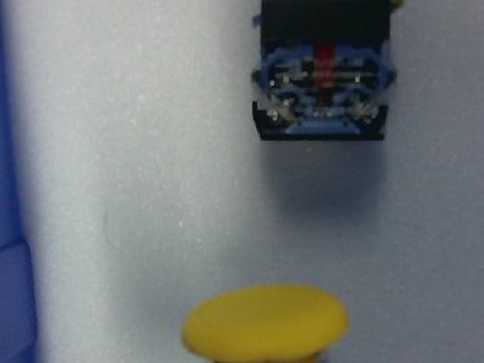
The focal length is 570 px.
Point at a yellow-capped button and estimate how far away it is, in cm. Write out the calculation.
Position in the image: (261, 325)
Edges: (183, 333), (347, 318)
Size in the image = sqrt((347 - 183)**2 + (333 - 318)**2) = 165 px
Physical size ~ 4.0 cm
Distance from the camera = focal length * physical size / size in the image = 570 * 4.0 / 165 = 13.8 cm
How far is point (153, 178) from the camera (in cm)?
18.0
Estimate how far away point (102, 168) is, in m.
0.180
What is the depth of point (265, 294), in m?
0.152
